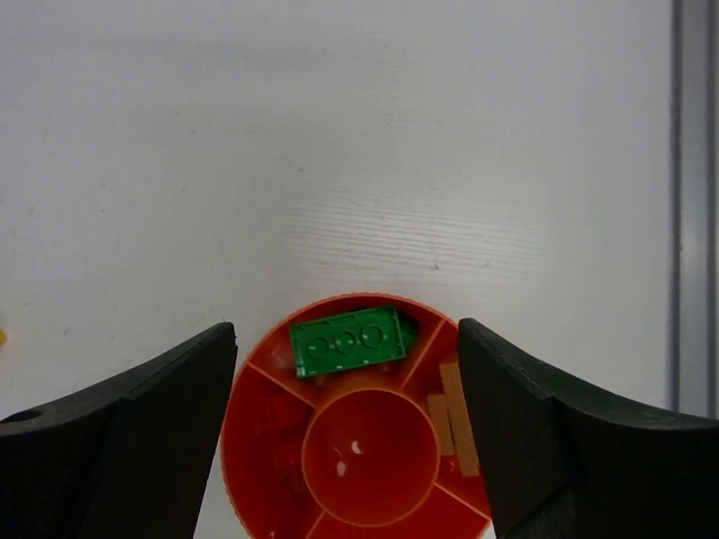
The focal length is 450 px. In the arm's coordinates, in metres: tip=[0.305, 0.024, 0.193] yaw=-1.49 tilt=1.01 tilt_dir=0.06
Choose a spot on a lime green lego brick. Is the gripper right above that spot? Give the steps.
Lime green lego brick: pixel (363, 337)
Spot straight below the gripper: (346, 331)
Gap right in the image ≈ 0.010 m
Gap up in the image ≈ -0.003 m
Image right, in the arm's axes = (cos(yaw), sin(yaw)) = (cos(-1.49), sin(-1.49)) = (0.081, -0.997)
Image up, in the arm's axes = (-sin(yaw), cos(yaw)) = (0.997, 0.081)
Move = gap right * image right + gap up * image up = 0.010 * (0.081, -0.997) + (-0.003) * (0.997, 0.081) = (-0.002, -0.010) m
Target = tip + move = (0.305, 0.024) + (-0.002, -0.010) = (0.303, 0.014) m
Length of the move = sqrt((-0.002)^2 + (-0.010)^2) = 0.010 m
Lined up (within 0.02 m)? 0.010 < 0.02, so yes
